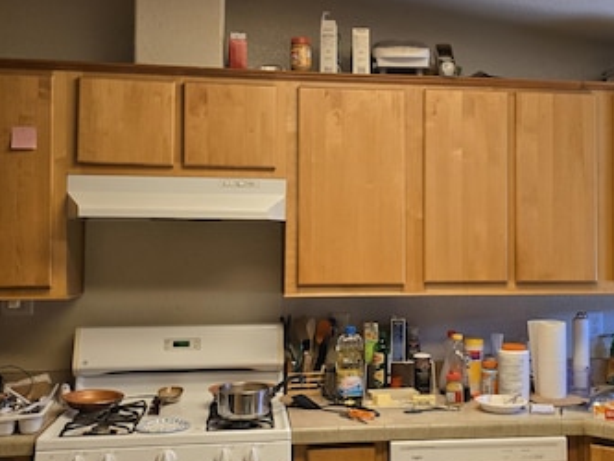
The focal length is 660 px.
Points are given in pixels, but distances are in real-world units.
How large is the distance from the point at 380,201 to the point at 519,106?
0.70 metres

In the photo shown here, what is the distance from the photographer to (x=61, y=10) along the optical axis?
287cm

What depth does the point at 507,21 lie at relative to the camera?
2927 millimetres

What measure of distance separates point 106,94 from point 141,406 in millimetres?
1167

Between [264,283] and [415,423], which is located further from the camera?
[264,283]

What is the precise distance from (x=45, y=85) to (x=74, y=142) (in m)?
0.23

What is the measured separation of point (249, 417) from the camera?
7.63 ft

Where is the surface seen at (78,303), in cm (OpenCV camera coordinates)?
(-93, 30, 285)

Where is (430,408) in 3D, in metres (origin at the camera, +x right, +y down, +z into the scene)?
(0.47, 0.68, 2.48)

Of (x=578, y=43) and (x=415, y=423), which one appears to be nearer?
(x=415, y=423)

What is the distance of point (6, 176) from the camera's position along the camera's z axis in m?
2.53

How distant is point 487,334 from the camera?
9.68 feet

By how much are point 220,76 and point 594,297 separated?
76.1 inches

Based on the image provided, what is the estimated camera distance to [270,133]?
2.56m

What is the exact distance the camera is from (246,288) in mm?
2884

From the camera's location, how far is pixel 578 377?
8.99 ft

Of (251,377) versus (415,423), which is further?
(251,377)

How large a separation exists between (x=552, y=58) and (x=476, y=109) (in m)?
0.67

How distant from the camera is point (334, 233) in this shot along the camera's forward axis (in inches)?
101

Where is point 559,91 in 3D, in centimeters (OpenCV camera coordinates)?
(105, -58, 262)

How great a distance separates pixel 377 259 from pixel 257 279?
1.91 ft
